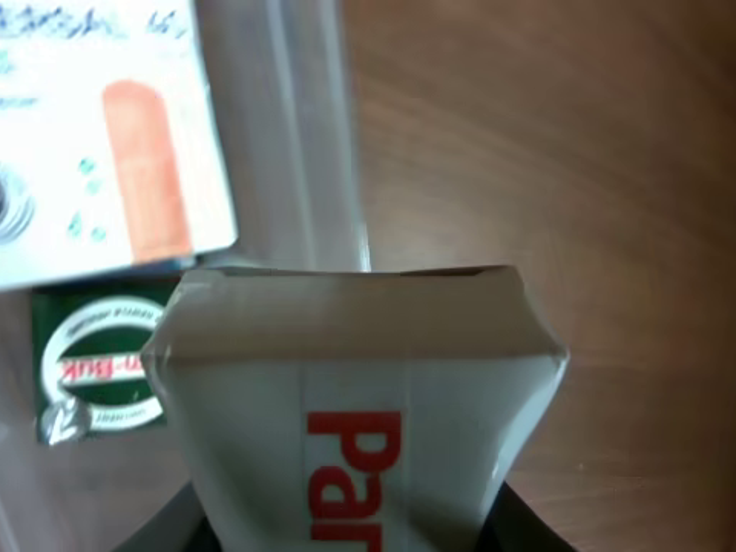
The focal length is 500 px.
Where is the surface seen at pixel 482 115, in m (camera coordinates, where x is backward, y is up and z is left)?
(-0.316, 0.101, -0.072)

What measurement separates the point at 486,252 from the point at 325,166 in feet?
0.433

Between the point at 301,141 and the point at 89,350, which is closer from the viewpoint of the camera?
the point at 89,350

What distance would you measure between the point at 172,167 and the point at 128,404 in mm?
110

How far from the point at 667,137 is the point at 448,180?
244mm

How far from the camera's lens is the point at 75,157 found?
0.135m

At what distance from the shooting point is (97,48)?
0.444 feet

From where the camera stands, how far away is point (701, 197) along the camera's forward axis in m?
0.474

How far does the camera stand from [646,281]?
0.448m

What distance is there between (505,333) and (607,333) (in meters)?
0.416

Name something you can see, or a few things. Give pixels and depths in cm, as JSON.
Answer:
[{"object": "white carton", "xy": [62, 138], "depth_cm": 13.3}, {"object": "pale box", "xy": [351, 400], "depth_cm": 5.7}]

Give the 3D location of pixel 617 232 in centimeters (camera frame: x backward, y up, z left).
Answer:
(-41.1, 3.6, -20.3)

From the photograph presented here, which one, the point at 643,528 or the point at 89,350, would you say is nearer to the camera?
the point at 89,350

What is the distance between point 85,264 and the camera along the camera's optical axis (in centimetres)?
14.2

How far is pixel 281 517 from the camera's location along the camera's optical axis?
0.061 m

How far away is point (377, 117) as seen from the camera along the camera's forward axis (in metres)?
0.276

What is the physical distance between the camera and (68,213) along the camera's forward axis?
0.449 ft

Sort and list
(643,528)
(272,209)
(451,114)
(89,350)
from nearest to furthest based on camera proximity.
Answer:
(89,350)
(272,209)
(451,114)
(643,528)
